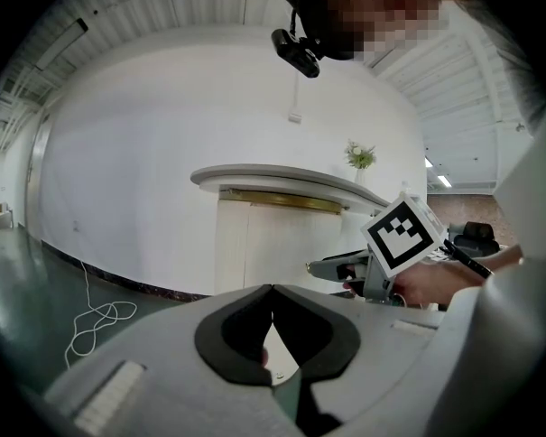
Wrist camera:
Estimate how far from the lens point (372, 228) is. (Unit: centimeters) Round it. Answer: 14 centimeters
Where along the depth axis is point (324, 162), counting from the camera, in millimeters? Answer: 869 millimeters
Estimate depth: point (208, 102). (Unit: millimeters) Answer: 681 millimeters
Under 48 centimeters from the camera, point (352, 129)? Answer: no
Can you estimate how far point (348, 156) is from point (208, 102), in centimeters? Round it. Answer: 93 centimeters
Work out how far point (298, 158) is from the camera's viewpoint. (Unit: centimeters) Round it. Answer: 83 centimeters
